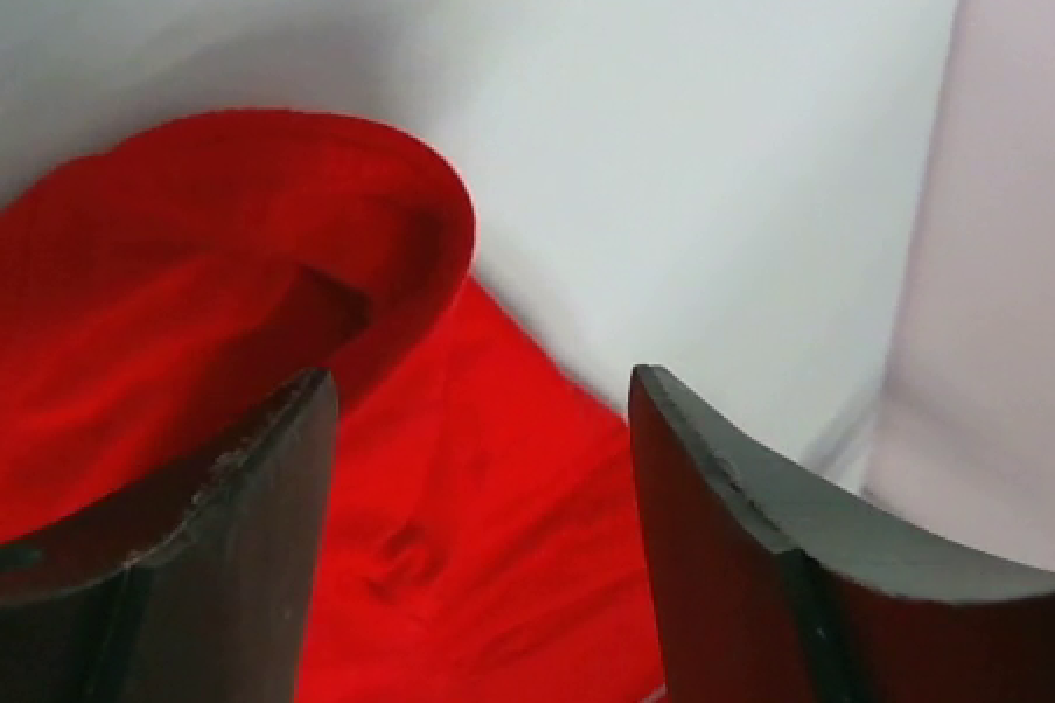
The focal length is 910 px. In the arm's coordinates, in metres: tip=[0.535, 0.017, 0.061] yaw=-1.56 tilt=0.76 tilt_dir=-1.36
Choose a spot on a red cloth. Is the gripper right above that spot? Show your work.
Red cloth: pixel (43, 351)
Going straight down, the gripper lands at: (346, 273)
Offset right in the picture: about -0.053 m
Offset up in the picture: about 0.013 m, after correcting for the viewing angle (in raw pixels, the point is below the landing spot)
Picture right, in the arm's axes = (cos(yaw), sin(yaw)) = (cos(-1.56), sin(-1.56)) = (0.011, -1.000)
Picture up, in the arm's axes = (-sin(yaw), cos(yaw)) = (1.000, 0.011)
Move = offset right * picture right + offset up * picture up = -0.053 * (0.011, -1.000) + 0.013 * (1.000, 0.011) = (0.012, 0.053) m
Target = tip + move = (0.535, 0.017) + (0.012, 0.053) = (0.547, 0.070) m
Length of the move = sqrt(0.012^2 + 0.053^2) = 0.054 m
Lined up (within 0.02 m)? 0.054 >= 0.02, so no
